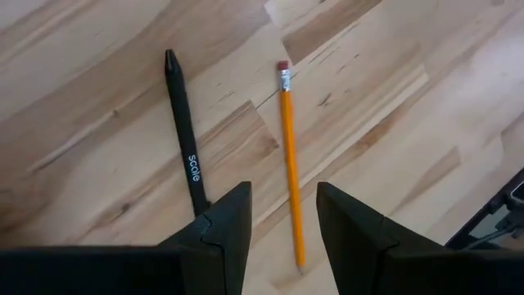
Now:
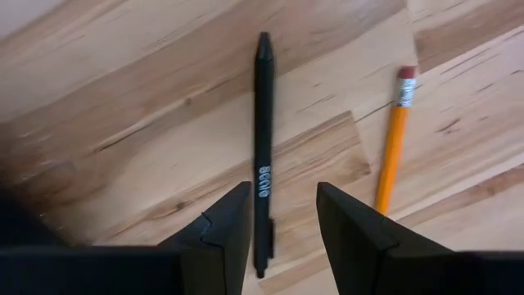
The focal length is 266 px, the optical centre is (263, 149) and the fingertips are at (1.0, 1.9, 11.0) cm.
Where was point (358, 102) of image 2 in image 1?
[254, 93]
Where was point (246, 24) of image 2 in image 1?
[152, 45]
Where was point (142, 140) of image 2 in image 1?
[79, 154]
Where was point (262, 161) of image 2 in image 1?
[189, 153]
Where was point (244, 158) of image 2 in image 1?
[173, 153]
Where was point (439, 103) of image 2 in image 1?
[313, 84]
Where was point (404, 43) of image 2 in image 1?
[275, 45]
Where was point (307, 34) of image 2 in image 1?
[202, 47]
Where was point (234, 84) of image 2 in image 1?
[153, 94]
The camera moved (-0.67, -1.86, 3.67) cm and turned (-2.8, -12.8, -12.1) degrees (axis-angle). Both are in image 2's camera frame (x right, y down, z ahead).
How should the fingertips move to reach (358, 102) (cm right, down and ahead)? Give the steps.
Same point in image 1: (254, 93)
Lens distortion: small
With the camera's turn undone = (254, 93) rotated by (2.8, 12.8, 12.1) degrees = (328, 84)
Disparity in x = 328 - 358 = -30 px
Pixels from centre = 328 - 263 = 65 px
Depth = (focal length * move right - pixels from centre * move ahead) / disparity = (266 * (-0.67) - 65 * 3.67) / (-30) = (-178.22 - 238.55) / (-30) = -416.77 / (-30) = 13.9 cm
Right of the camera = (x - centre x) * depth / focal length = (358 - 263) * 13.9 / 266 = 5.0 cm
Down from the camera = (y - centre y) * depth / focal length = (102 - 149) * 13.9 / 266 = -2.5 cm
Offset = (right, down, depth) - fingertips = (5.0, -2.5, 13.9) - (1.0, 1.9, 11.0) = (4.0, -4.4, 2.9) cm
Is that point where the fingertips would close? no
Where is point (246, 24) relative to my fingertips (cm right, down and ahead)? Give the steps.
Same point in image 1: (152, 45)
Lens distortion: small
With the camera's turn undone = (152, 45) rotated by (2.8, 12.8, 12.1) degrees = (239, 22)
Disparity in x = 239 - 246 = -7 px, too small to triangulate
Estimated depth ≈ 11.4 cm
Right of the camera = (x - centre x) * depth / focal length = (246 - 263) * 11.4 / 266 = -0.7 cm
Down from the camera = (y - centre y) * depth / focal length = (24 - 149) * 11.4 / 266 = -5.4 cm
Offset = (right, down, depth) - fingertips = (-0.7, -5.4, 11.4) - (1.0, 1.9, 11.0) = (-1.7, -7.3, 0.4) cm
Is that point where the fingertips would close? no
